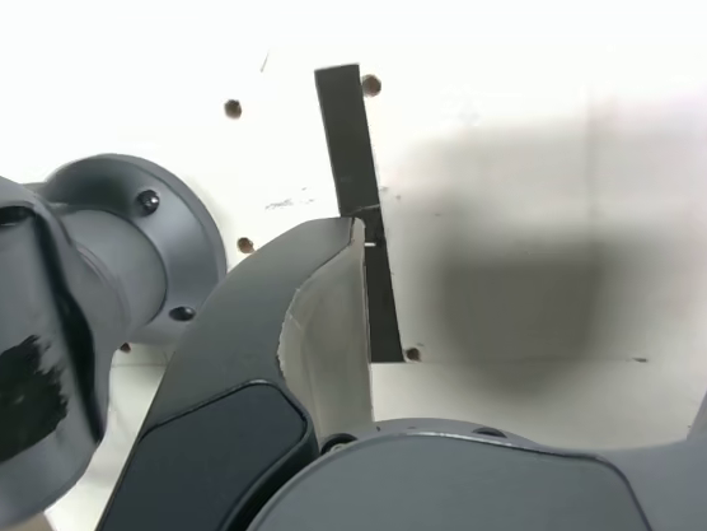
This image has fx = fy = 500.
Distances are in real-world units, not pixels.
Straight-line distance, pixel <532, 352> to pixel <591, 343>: 1 inch.
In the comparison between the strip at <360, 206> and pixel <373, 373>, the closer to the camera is the strip at <360, 206>.
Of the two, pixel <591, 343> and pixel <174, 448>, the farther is pixel <591, 343>.
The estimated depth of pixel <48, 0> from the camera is 9 inches.
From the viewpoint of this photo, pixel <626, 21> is 7 inches away.
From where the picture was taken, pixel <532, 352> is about 10 inches away.
